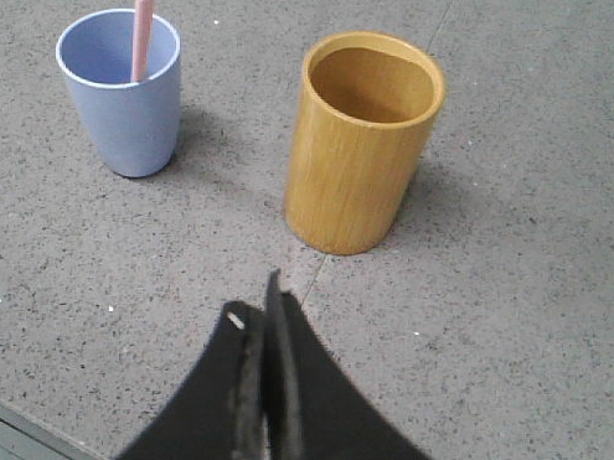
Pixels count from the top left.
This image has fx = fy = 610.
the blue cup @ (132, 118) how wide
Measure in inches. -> 2.7 inches, roughly.
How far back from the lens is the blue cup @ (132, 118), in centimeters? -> Close to 39.5 centimeters.
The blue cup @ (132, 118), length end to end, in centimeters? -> Looks like 11.6 centimeters.
